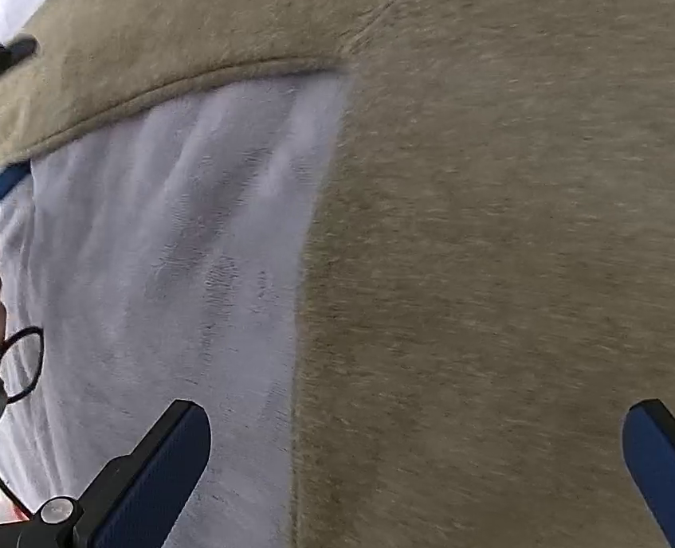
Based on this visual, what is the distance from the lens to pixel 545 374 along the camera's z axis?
0.119m

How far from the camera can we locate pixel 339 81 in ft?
0.510

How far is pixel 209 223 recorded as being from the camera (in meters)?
0.188

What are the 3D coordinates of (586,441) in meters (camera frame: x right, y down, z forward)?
(0.065, 0.045, 0.112)

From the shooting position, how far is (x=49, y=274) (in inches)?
10.32

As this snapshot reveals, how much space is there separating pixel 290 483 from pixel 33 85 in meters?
0.309

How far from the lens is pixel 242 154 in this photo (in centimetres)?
17.9

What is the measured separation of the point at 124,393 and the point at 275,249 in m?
0.119

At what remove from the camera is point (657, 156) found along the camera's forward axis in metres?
0.106

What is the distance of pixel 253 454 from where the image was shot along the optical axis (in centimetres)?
17.4

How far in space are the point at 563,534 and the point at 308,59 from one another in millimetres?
174

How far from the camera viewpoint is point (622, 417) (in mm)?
108

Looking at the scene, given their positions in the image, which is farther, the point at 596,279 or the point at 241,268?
the point at 241,268

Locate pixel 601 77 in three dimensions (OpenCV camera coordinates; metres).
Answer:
(0.071, -0.055, 0.113)

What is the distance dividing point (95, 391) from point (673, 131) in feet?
0.899

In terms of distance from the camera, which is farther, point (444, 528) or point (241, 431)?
point (241, 431)

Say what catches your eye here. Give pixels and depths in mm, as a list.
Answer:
- pale lilac bed cover (163,296): 204 mm
- olive-brown knit sweater (586,169): 115 mm
